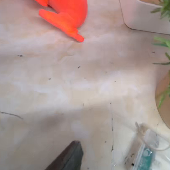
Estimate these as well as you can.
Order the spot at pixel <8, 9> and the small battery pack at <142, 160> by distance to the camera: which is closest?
The small battery pack at <142, 160>, it seems.
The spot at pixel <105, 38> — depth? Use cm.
26.0 cm, roughly.
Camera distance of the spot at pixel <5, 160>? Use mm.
Somewhere near 172 mm.
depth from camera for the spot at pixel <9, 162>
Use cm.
Depth: 17.0 cm.
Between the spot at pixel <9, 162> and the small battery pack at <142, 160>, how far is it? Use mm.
~134 mm
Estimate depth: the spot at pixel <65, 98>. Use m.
Its depth is about 0.202 m.
